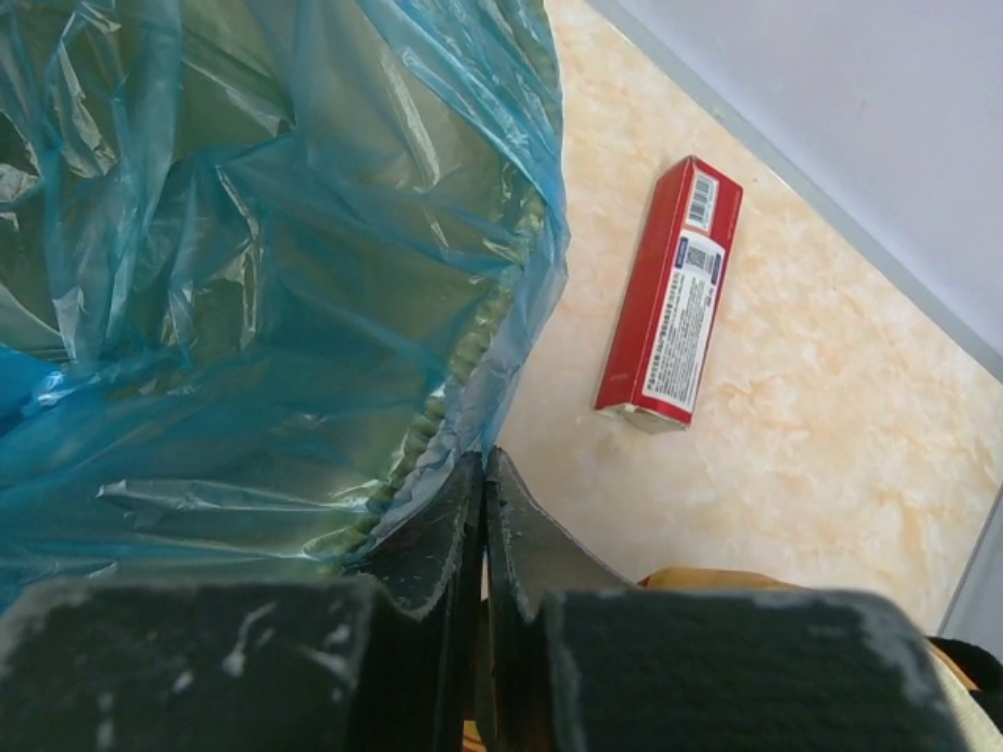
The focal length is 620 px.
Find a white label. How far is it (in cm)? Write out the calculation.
Position in the image: (674, 368)
Edge pixels: (662, 315), (710, 326)
Apparent span = sqrt((710 - 662)**2 + (326 - 315)**2) = 49 px
True span ~ 3.3 cm
Distance from the camera = focal length * true span / apparent span = 620 * 3.3 / 49 = 41.8 cm
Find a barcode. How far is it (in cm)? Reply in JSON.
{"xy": [706, 187], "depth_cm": 42.0}
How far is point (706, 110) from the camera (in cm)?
48.9
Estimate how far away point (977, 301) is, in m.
0.513
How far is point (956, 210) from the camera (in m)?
0.464
